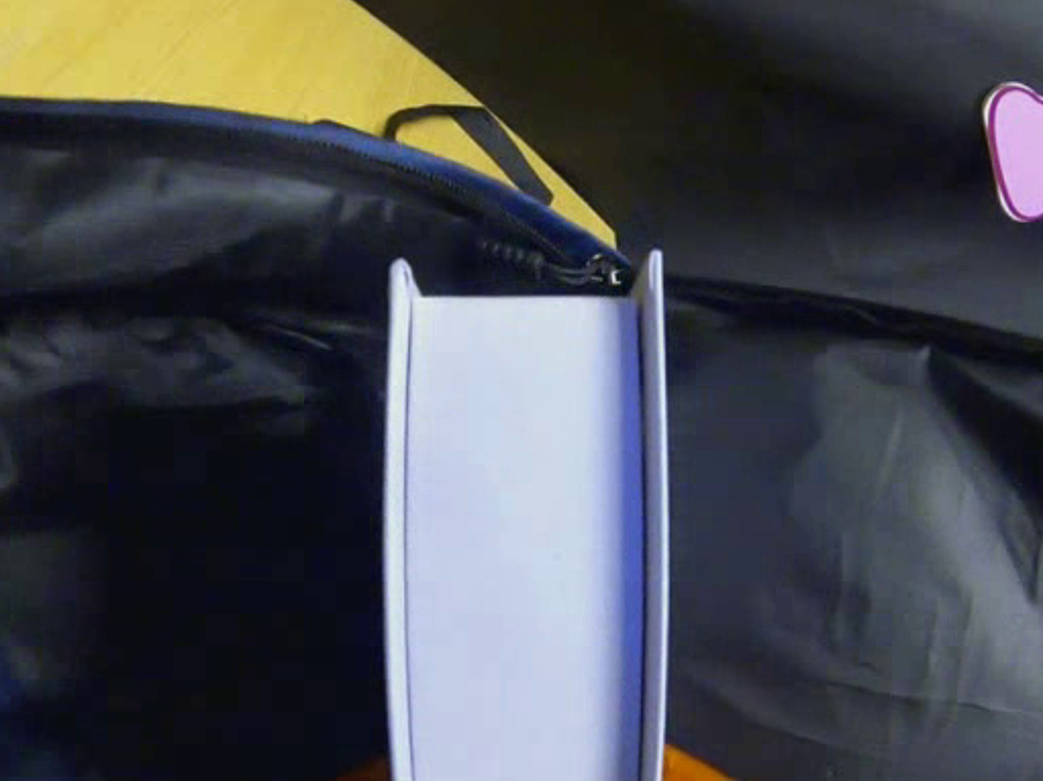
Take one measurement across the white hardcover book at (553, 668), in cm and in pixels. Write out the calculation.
Actual span ≈ 4.2 cm
Edge pixels: (386, 668), (666, 668)
Span in the image = 666 − 386 = 280 px
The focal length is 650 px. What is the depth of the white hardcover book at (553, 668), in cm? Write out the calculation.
Distance = focal length × actual span / span in the image = 650 × 4.2 / 280 = 9.8 cm
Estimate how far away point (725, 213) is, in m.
0.533
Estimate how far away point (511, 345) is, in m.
0.098
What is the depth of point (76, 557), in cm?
15.3
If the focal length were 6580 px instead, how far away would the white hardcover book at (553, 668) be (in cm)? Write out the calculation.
Distance = focal length × actual span / span in the image = 6580 × 4.2 / 280 = 98.7 cm
